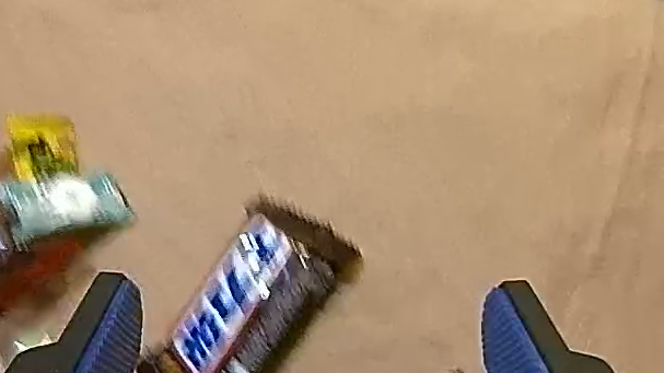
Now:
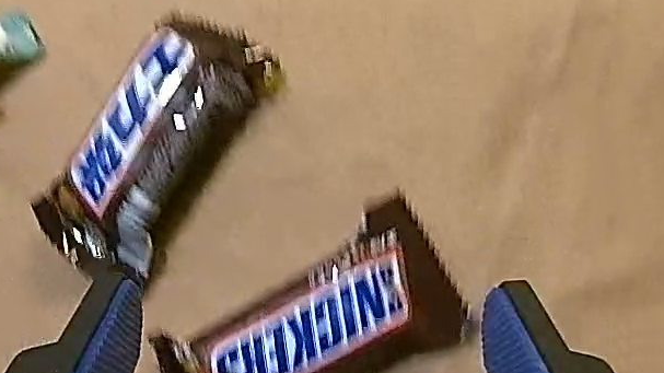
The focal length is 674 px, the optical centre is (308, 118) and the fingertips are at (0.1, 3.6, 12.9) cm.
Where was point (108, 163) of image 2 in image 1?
[210, 337]
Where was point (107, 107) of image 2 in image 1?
[208, 286]
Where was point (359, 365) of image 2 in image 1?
out of view
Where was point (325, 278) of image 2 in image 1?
out of view
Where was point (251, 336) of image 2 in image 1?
out of view
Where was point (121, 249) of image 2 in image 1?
out of view
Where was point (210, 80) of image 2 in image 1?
[302, 269]
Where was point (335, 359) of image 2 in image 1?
out of view
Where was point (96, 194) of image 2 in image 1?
[198, 362]
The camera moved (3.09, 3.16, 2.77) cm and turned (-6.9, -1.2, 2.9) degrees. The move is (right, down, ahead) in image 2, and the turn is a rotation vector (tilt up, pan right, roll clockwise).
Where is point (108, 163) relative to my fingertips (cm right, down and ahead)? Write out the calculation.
In image 1: (210, 337)
Lens distortion: small
Corrected for the turn = (210, 337) rotated by (6.9, 1.2, -2.9) degrees = (236, 254)
Shift in x = 236 - 108 = 128 px
Pixels from centre = 236 - 308 = -72 px
Depth = (focal length * move right - pixels from centre * move ahead) / shift = (674 * 3.09 - (-72) * 2.77) / 128 = (2082.66 - (-199.44)) / 128 = 2282.1 / 128 = 17.8 cm
Right of the camera = (x - centre x) * depth / focal length = (108 - 308) * 17.8 / 674 = -5.3 cm
Down from the camera = (y - centre y) * depth / focal length = (163 - 118) * 17.8 / 674 = 1.2 cm
Offset = (right, down, depth) - fingertips = (-5.3, 1.2, 17.8) - (0.1, 3.6, 12.9) = (-5.4, -2.4, 4.9) cm
Between the fingers? no
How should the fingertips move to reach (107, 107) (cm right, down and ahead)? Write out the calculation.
In image 1: (208, 286)
Lens distortion: small
Corrected for the turn = (208, 286) rotated by (6.9, 1.2, -2.9) degrees = (231, 206)
Shift in x = 231 - 107 = 124 px
Pixels from centre = 231 - 308 = -77 px
Depth = (focal length * move right - pixels from centre * move ahead) / shift = (674 * 3.09 - (-77) * 2.77) / 124 = (2082.66 - (-213.29)) / 124 = 2295.95 / 124 = 18.5 cm
Right of the camera ≈ -5.7 cm
Down from the camera ≈ -0.3 cm
Offset = (right, down, depth) - fingertips = (-5.7, -0.3, 18.5) - (0.1, 3.6, 12.9) = (-5.8, -3.9, 5.6) cm
Between the fingers? no
